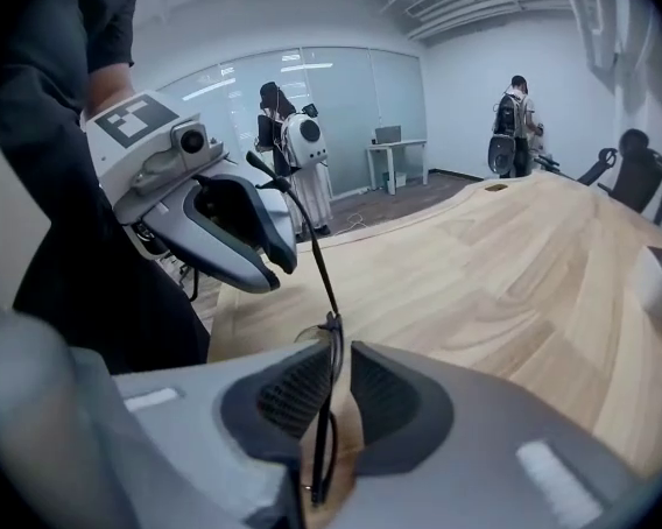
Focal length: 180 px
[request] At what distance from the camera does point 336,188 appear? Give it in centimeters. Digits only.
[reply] 280.4
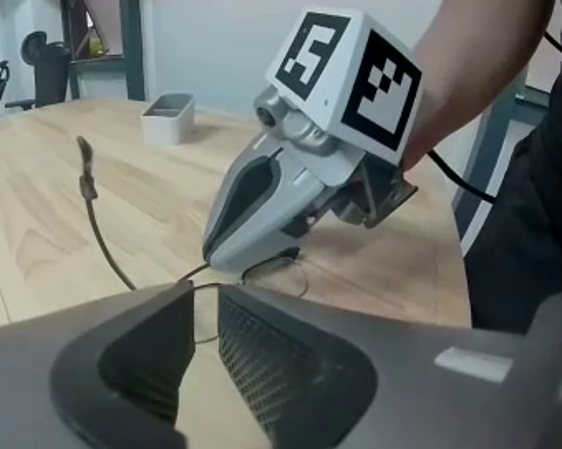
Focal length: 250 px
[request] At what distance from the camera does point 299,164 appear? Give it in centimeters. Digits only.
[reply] 16.5
